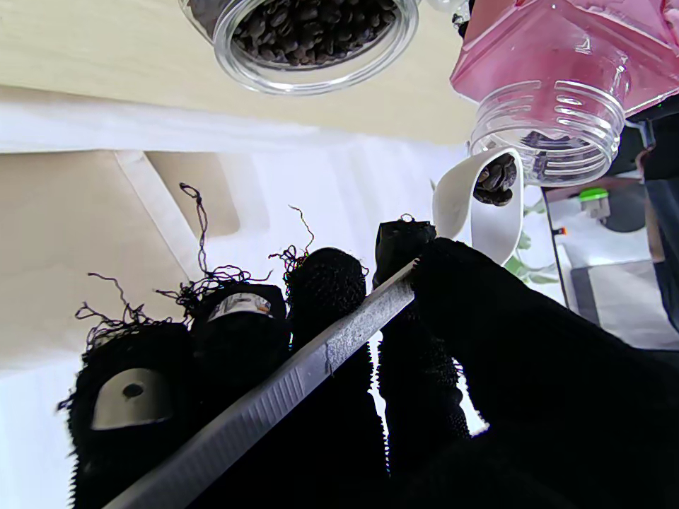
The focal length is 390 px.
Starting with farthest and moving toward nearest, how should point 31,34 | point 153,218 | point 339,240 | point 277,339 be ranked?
1. point 339,240
2. point 153,218
3. point 31,34
4. point 277,339

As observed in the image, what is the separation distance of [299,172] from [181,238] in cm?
22.4

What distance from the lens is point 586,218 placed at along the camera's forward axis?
2.665 m

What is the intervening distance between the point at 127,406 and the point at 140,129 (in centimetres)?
47.9

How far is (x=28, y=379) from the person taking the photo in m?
0.333

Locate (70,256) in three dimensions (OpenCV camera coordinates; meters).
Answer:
(-0.269, 0.002, 0.379)

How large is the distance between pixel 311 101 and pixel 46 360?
1.424ft

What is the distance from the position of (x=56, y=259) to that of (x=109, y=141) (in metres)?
0.147

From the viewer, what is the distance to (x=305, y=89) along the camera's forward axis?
21.6 centimetres

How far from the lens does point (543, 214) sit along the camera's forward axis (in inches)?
39.61

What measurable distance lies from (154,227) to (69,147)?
118 millimetres

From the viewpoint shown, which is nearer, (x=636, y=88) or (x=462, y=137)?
(x=636, y=88)

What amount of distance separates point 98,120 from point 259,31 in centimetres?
34.0

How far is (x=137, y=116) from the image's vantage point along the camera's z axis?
0.458 meters

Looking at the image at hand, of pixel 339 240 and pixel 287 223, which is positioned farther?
pixel 339 240

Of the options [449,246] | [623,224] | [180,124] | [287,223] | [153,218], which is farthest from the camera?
[623,224]

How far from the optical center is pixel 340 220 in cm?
63.0

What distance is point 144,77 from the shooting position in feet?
1.364

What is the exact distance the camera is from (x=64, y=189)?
1.289 ft

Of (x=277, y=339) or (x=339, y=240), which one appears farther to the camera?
(x=339, y=240)

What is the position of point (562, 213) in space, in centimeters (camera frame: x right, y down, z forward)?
(159.9, -29.2, 279.3)

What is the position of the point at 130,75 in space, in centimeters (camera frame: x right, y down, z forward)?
(-22.4, -19.2, 40.8)

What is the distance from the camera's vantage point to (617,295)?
2.685 meters
